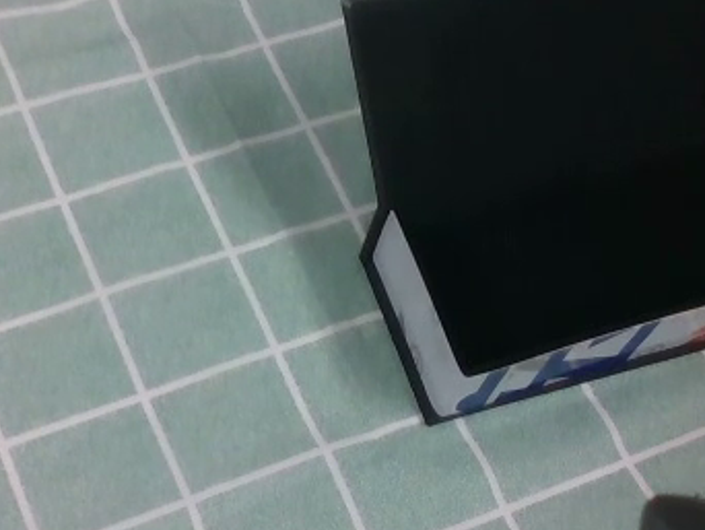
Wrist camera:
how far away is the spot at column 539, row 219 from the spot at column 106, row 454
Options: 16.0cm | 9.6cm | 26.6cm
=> 16.0cm
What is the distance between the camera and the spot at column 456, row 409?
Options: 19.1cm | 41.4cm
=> 41.4cm
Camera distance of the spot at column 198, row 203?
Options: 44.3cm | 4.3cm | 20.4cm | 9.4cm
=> 44.3cm
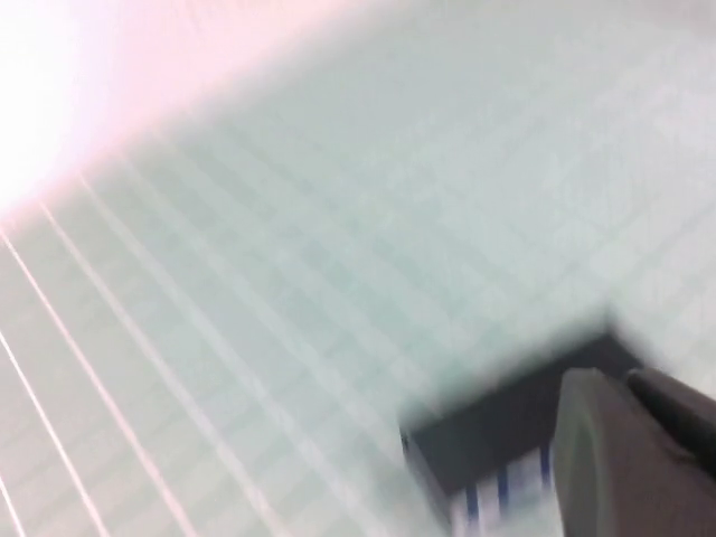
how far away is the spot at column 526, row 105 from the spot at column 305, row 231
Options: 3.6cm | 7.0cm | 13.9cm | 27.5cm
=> 27.5cm
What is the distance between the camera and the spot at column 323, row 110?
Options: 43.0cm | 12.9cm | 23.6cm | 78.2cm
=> 78.2cm
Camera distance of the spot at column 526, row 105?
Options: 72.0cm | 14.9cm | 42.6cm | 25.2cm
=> 72.0cm
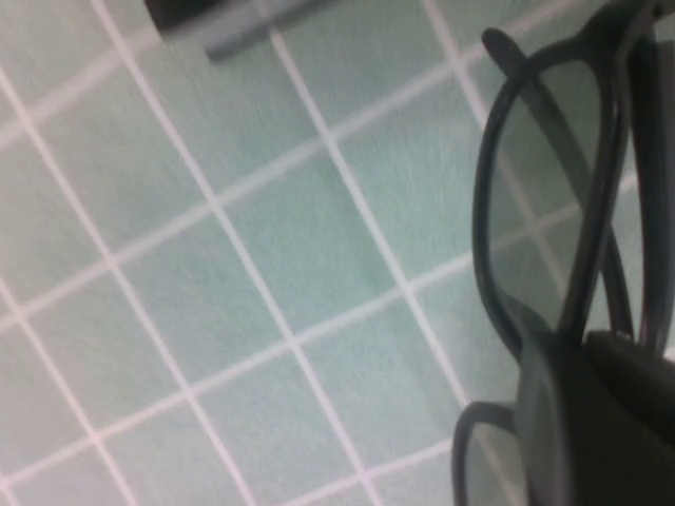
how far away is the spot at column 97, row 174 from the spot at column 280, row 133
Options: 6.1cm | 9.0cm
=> 6.1cm
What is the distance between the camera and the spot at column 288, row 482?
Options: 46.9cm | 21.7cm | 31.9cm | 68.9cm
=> 21.7cm
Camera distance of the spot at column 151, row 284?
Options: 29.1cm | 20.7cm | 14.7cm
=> 20.7cm
